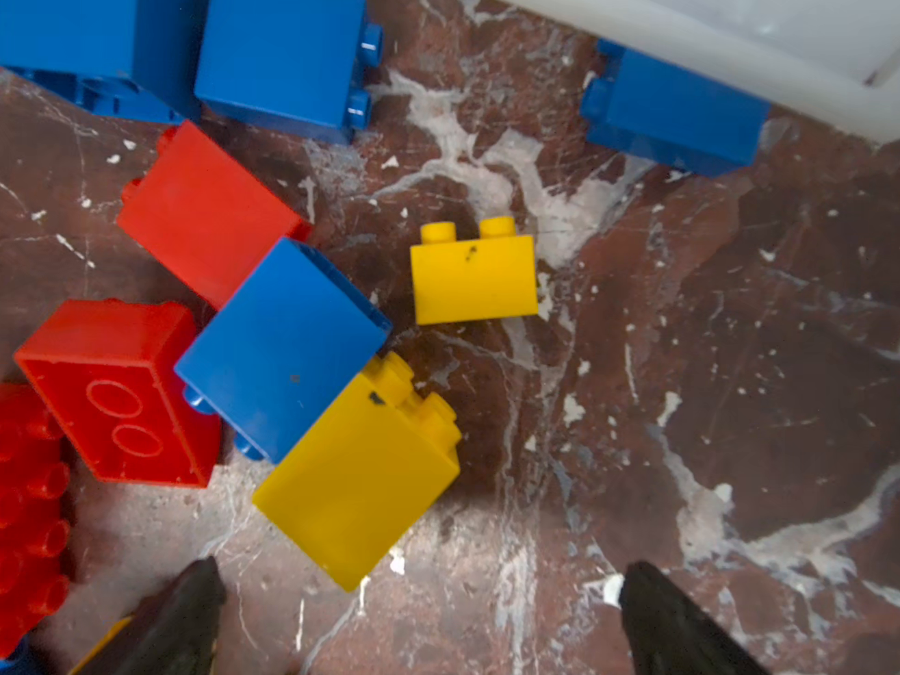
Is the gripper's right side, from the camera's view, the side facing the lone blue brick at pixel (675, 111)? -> yes
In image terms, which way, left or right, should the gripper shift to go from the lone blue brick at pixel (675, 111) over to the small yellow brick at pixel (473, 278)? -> left
